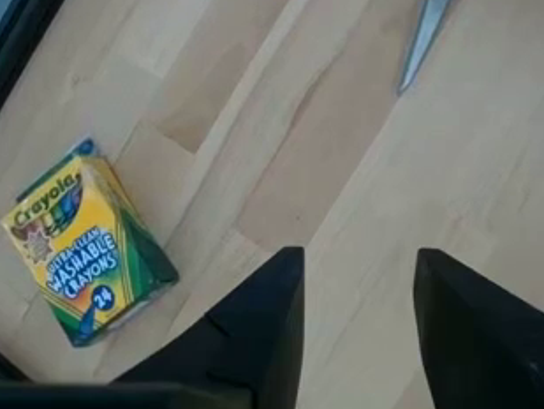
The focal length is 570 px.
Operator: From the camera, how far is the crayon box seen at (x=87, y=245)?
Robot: 14.1 inches
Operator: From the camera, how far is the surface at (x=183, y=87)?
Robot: 14.9 inches
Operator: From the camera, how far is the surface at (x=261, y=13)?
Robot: 14.4 inches
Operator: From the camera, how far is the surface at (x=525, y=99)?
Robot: 12.6 inches
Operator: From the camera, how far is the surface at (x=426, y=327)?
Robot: 3.7 inches
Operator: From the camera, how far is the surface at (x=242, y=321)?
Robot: 3.0 inches
